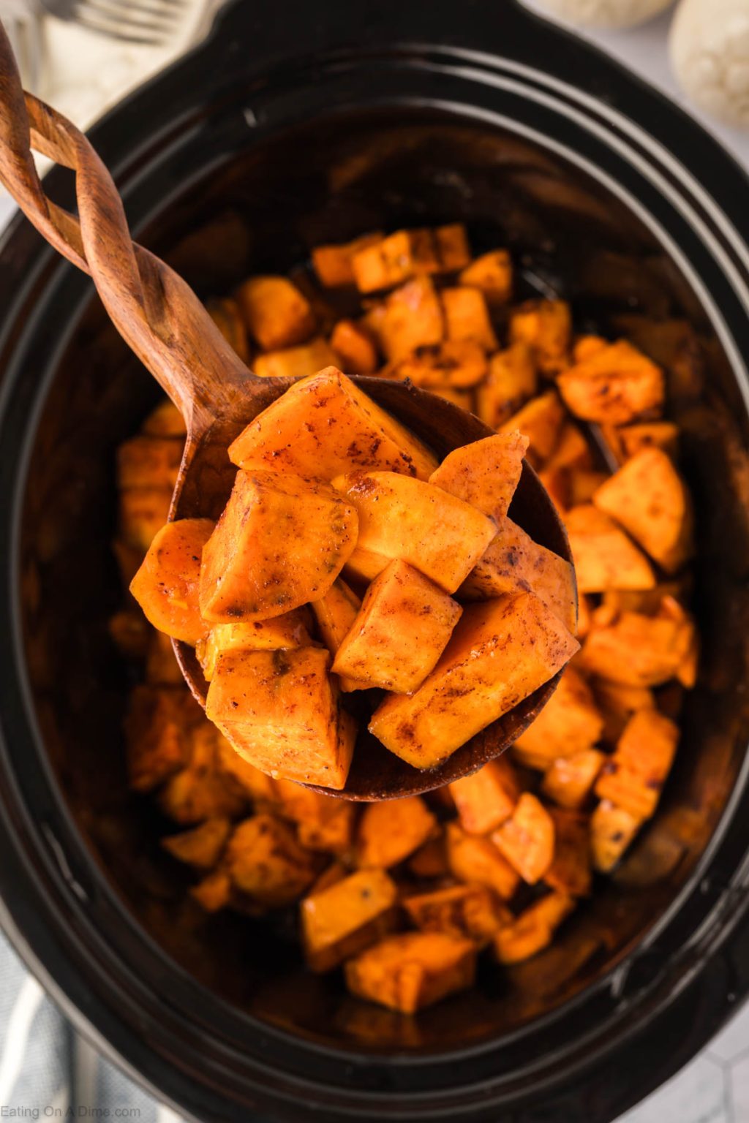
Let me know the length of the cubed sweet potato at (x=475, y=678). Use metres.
Looks like 0.040 m.
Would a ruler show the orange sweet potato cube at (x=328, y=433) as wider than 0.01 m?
Yes.
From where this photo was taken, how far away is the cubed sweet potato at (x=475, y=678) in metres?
The camera is 0.280 m from the cubed sweet potato at (x=475, y=678).
